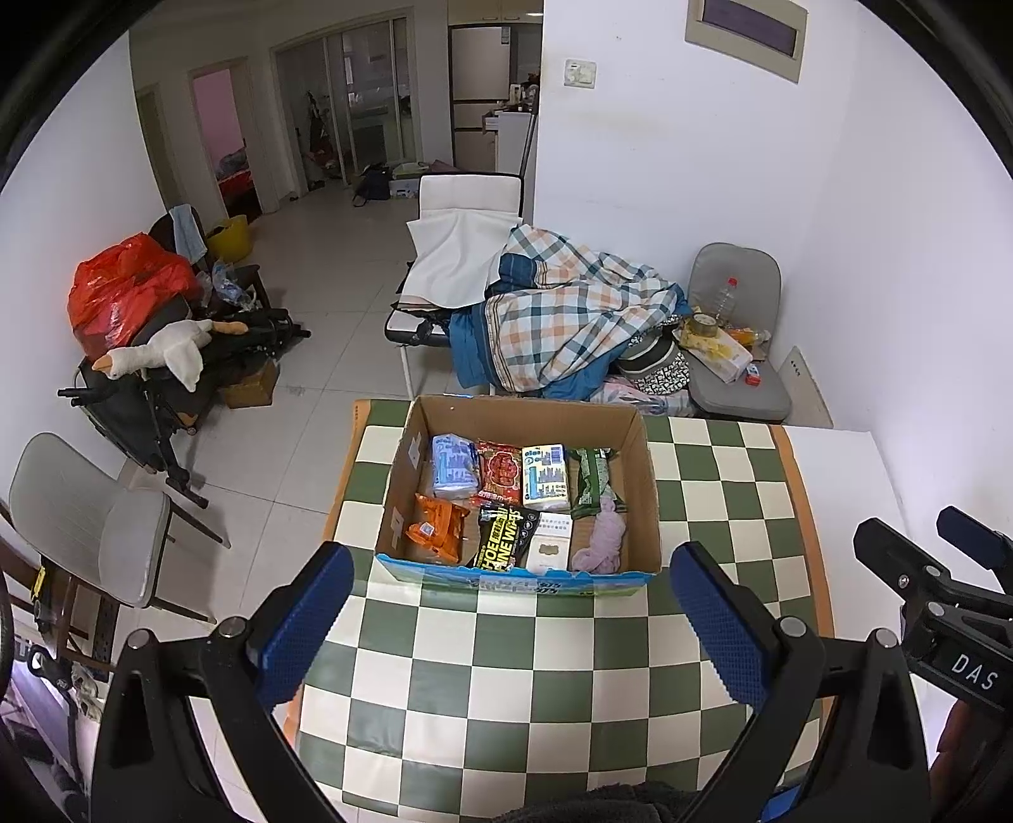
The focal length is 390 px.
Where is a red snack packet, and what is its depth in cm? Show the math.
Position in the image: (501, 461)
Edges: (481, 472), (520, 474)
Size in pixels = √((520 − 481)² + (474 − 472)²) = 39 px
Physical size ≈ 5.8 cm
Depth = focal length × physical size ÷ size in pixels = 390 × 5.8 ÷ 39 = 58.0 cm
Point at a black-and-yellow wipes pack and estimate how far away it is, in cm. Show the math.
Position in the image: (504, 527)
Edges: (480, 535), (530, 540)
Size in pixels = √((530 − 480)² + (540 − 535)²) = 50 px
Physical size ≈ 6.7 cm
Depth = focal length × physical size ÷ size in pixels = 390 × 6.7 ÷ 50 = 52.3 cm
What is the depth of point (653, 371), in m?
1.141
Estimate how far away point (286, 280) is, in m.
2.198
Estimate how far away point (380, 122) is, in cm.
280.6
